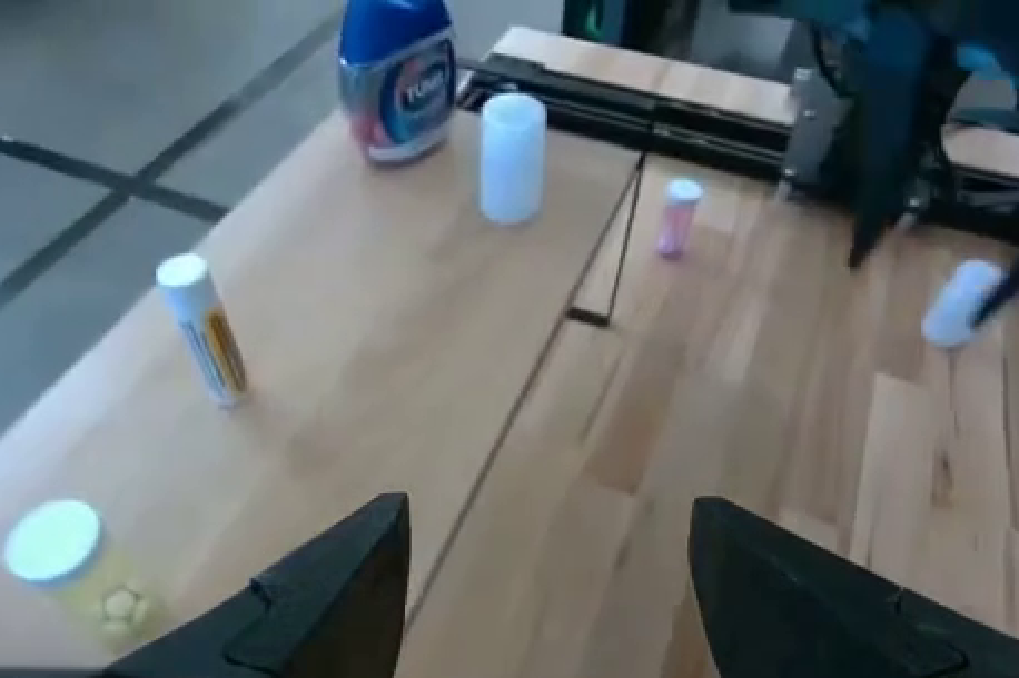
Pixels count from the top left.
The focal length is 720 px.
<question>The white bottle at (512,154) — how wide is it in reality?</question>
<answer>about 1.3 inches</answer>
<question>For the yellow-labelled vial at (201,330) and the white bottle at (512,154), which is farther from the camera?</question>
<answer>the white bottle</answer>
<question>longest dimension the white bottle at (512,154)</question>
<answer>about 2.7 inches</answer>
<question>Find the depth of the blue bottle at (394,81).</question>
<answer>about 15.2 inches</answer>
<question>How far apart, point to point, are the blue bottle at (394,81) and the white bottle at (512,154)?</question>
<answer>about 3.3 inches</answer>
